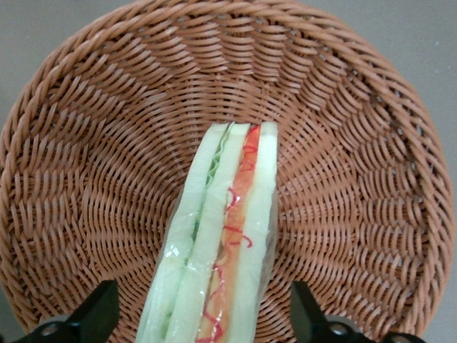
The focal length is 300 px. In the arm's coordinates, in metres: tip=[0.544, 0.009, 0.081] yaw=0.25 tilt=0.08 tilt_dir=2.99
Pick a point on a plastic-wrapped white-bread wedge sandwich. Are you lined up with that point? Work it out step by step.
Plastic-wrapped white-bread wedge sandwich: at (216, 256)
Going straight down, the gripper lands at: (207, 285)
Gap right in the image: about 0.008 m
Gap up in the image: about 0.023 m
Image right, in the arm's axes = (cos(yaw), sin(yaw)) = (cos(0.25), sin(0.25)) = (0.969, 0.247)
Image up, in the arm's axes = (-sin(yaw), cos(yaw)) = (-0.247, 0.969)
Move = gap right * image right + gap up * image up = 0.008 * (0.969, 0.247) + 0.023 * (-0.247, 0.969) = (0.002, 0.024) m
New position = tip + move = (0.544, 0.009) + (0.002, 0.024) = (0.546, 0.033) m
Length of the move = sqrt(0.002^2 + 0.024^2) = 0.024 m
Lined up (within 0.02 m)? 0.024 >= 0.02, so no
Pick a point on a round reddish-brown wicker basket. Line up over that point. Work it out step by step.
Round reddish-brown wicker basket: at (73, 178)
Going straight down, the gripper lands at: (207, 285)
Gap right in the image: about -0.111 m
Gap up in the image: about 0.053 m
Image right, in the arm's axes = (cos(yaw), sin(yaw)) = (cos(0.25), sin(0.25)) = (0.969, 0.247)
Image up, in the arm's axes = (-sin(yaw), cos(yaw)) = (-0.247, 0.969)
Move = gap right * image right + gap up * image up = -0.111 * (0.969, 0.247) + 0.053 * (-0.247, 0.969) = (-0.121, 0.024) m
New position = tip + move = (0.544, 0.009) + (-0.121, 0.024) = (0.423, 0.033) m
Length of the move = sqrt((-0.121)^2 + 0.024^2) = 0.123 m
Already lined up (within 0.02 m)? 0.123 >= 0.02, so no
